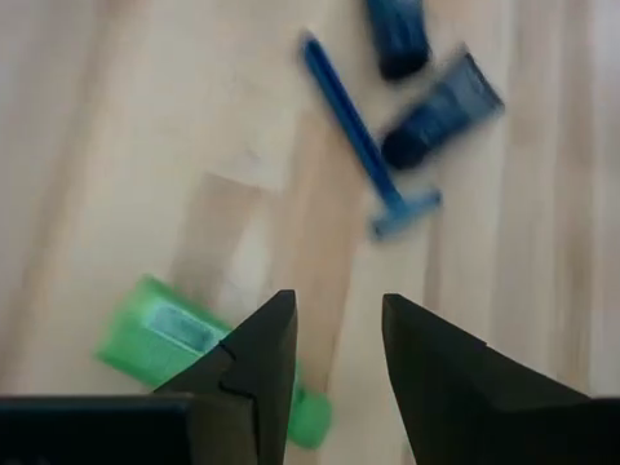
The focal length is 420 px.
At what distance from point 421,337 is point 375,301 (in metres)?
0.136

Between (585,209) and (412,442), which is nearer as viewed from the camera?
(412,442)

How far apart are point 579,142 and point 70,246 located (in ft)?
1.022

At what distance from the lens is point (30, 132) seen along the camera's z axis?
0.576ft

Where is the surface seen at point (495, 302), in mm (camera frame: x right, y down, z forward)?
(105, 40, 239)

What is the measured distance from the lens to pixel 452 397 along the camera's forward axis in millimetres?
69

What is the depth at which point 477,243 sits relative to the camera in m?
0.242

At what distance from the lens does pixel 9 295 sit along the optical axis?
6.39 inches

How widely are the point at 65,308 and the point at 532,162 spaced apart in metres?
0.272

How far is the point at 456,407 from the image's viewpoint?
0.067 m

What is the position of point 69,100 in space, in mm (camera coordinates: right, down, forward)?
(-107, -59, 183)

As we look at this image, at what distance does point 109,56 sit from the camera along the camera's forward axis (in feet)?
0.631

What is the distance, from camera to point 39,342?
0.534 feet

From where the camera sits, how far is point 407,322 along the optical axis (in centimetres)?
8.7

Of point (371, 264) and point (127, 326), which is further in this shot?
point (371, 264)

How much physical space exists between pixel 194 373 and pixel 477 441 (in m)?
0.043

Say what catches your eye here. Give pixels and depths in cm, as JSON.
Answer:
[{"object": "bottle", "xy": [159, 333], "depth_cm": 15.4}]

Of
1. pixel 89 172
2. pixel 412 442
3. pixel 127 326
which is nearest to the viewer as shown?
pixel 412 442
